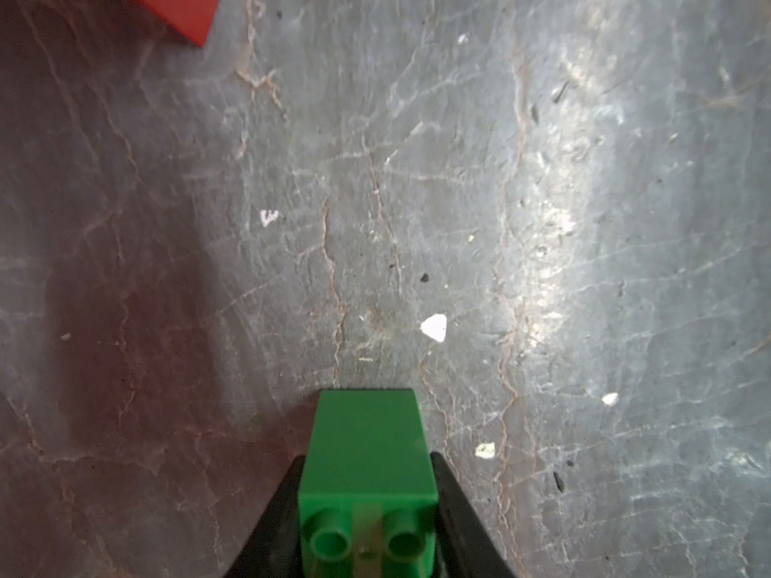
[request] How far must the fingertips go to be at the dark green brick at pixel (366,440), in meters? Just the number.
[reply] 0.016
